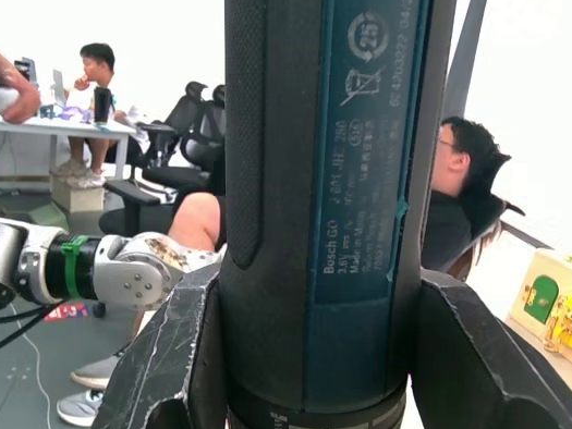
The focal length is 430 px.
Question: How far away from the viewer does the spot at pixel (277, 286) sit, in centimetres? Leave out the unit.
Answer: 6.9

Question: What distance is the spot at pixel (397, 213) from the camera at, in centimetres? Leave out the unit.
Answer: 6.6

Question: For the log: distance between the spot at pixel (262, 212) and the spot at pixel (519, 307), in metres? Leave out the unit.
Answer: 0.788

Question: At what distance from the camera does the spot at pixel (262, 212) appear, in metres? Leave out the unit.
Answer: 0.066

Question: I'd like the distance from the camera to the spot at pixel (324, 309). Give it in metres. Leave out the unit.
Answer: 0.069

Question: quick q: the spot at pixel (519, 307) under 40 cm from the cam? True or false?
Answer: false

